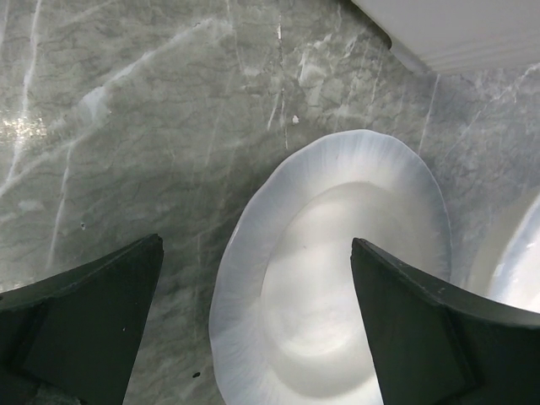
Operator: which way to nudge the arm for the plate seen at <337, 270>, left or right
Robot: right
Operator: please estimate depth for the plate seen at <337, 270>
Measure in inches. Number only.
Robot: 9.7
